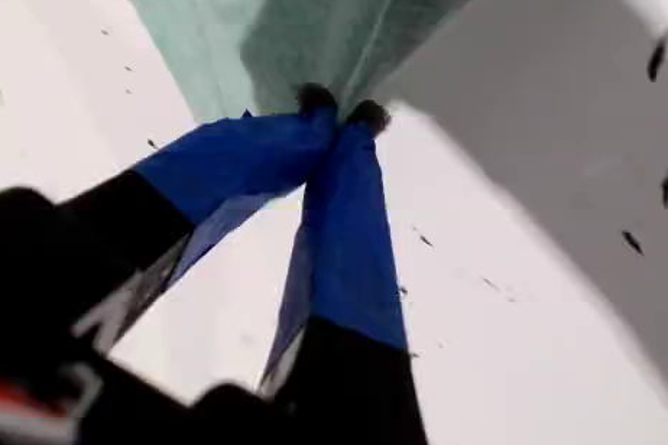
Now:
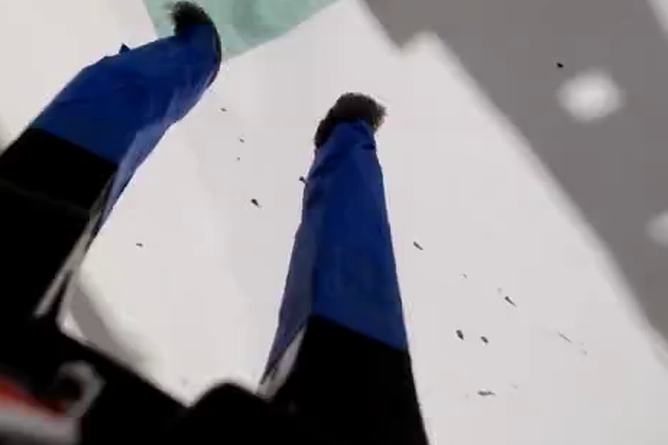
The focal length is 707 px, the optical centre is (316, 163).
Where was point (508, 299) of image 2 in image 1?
[430, 245]
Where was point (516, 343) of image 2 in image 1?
[443, 296]
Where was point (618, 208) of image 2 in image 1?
[541, 124]
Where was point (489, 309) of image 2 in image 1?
[411, 258]
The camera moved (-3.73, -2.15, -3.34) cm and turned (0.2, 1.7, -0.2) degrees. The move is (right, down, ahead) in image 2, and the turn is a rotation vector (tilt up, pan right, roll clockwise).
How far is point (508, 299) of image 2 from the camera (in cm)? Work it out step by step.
Same point in image 1: (430, 245)
Lens distortion: small
Without the rotation = (430, 245) rotated by (-0.2, -1.7, 0.2) degrees = (408, 248)
Shift in x = 408 - 508 = -100 px
Pixels from centre = 408 - 316 = 92 px
Depth = (focal length * move right - pixels from centre * move ahead) / shift = (707 * (-3.73) - 92 * (-3.34)) / (-100) = (-2637.11 - (-307.28)) / (-100) = -2329.83 / (-100) = 23.3 cm
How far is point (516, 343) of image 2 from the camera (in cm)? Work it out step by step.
Same point in image 1: (443, 296)
Lens distortion: small
Without the rotation = (443, 296) rotated by (-0.2, -1.7, 0.2) degrees = (421, 298)
Shift in x = 421 - 516 = -95 px
Pixels from centre = 421 - 316 = 105 px
Depth = (focal length * move right - pixels from centre * move ahead) / shift = (707 * (-3.73) - 105 * (-3.34)) / (-95) = (-2637.11 - (-350.7)) / (-95) = -2286.41 / (-95) = 24.1 cm
